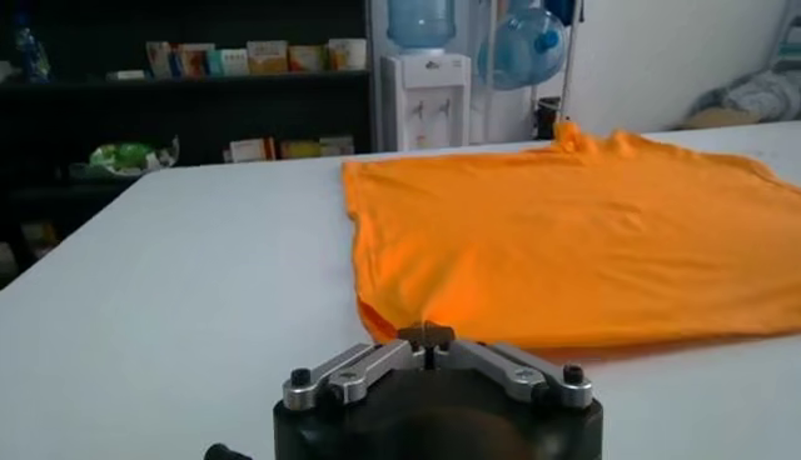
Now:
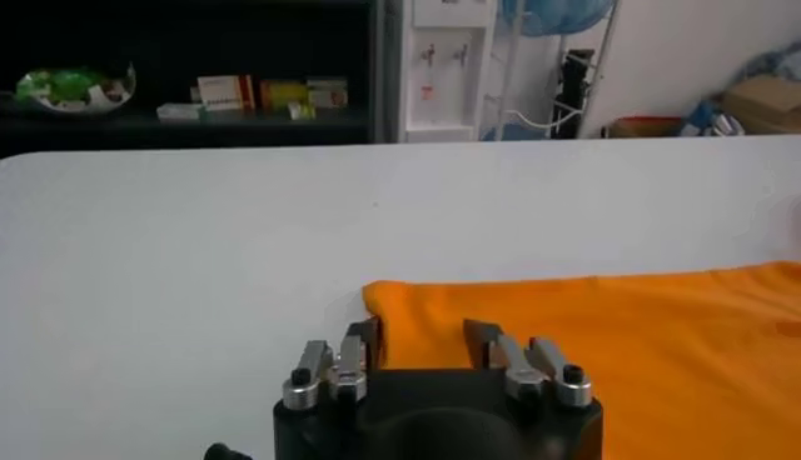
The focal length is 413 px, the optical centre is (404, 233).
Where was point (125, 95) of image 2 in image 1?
[171, 160]
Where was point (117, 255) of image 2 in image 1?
[238, 199]
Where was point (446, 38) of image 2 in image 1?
[432, 95]
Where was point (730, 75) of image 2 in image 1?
[685, 110]
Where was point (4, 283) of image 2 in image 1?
[186, 211]
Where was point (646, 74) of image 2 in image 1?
[611, 114]
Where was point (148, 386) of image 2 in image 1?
[272, 234]
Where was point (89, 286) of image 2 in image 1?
[229, 210]
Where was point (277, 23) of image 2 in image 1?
[293, 95]
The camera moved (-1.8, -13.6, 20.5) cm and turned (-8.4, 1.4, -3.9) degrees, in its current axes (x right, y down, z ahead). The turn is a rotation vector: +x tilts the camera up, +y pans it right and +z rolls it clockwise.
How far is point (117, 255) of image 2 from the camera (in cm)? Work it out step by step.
In image 1: (238, 199)
Lens distortion: small
Corrected for the turn = (238, 199) rotated by (8.4, -1.4, 3.9) degrees = (227, 124)
Parallax in y = 124 - 255 = -131 px
Pixels from centre = 124 - 233 = -109 px
Depth = (focal length * move down - pixels from centre * move ahead) / parallax = (413 * (-13.6) - (-109) * 20.5) / (-131) = (-5616.8 - (-2234.5)) / (-131) = -3382.3 / (-131) = 25.8 cm
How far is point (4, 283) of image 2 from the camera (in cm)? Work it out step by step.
In image 1: (186, 211)
Lens distortion: small
Corrected for the turn = (186, 211) rotated by (8.4, -1.4, 3.9) degrees = (172, 133)
Parallax in x = 172 - 4 = 168 px
Pixels from centre = 172 - 404 = -232 px
Depth = (focal length * move right - pixels from centre * move ahead) / parallax = (413 * (-1.8) - (-232) * 20.5) / 168 = (-743.4 - (-4756)) / 168 = 4012.6 / 168 = 23.9 cm
